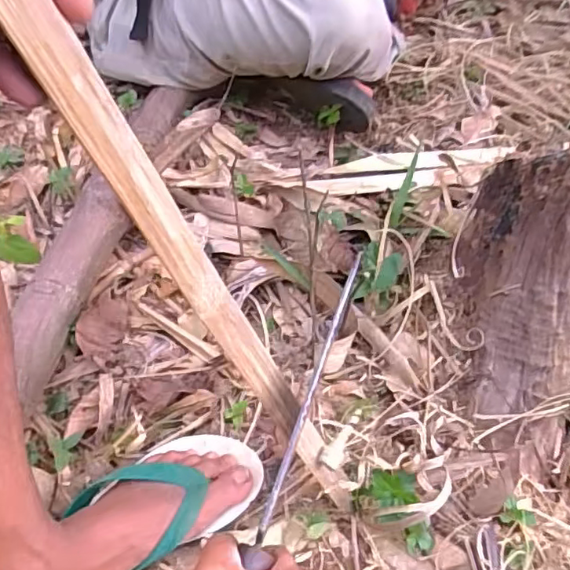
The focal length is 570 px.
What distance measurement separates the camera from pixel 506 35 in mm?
1020

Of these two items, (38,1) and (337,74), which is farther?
(337,74)

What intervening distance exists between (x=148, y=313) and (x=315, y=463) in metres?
0.30

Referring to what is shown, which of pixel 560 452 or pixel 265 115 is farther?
pixel 265 115

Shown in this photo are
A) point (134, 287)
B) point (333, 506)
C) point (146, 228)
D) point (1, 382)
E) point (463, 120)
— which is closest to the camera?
point (146, 228)

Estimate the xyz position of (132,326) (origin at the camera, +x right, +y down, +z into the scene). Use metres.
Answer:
(-0.179, 0.048, 0.670)

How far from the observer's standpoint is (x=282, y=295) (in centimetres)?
70.1

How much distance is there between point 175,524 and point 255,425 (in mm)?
135

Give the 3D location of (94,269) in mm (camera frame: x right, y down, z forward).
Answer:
(-227, -18, 682)

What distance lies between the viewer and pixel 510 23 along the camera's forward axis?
1.04 metres

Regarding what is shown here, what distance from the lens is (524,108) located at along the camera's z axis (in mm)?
918

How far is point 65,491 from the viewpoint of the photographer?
0.54 metres

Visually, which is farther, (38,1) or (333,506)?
(333,506)

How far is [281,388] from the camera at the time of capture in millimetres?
410

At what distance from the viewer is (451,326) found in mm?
619

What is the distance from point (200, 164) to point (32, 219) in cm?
24.2

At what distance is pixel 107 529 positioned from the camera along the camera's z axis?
464mm

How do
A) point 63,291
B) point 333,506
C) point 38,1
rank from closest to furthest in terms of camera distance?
point 38,1
point 333,506
point 63,291

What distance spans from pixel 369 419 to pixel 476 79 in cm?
64.1

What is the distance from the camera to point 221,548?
33.7cm

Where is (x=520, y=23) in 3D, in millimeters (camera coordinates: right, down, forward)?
(426, -472, 1034)

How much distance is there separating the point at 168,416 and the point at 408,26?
2.723 feet

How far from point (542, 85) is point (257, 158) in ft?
1.63
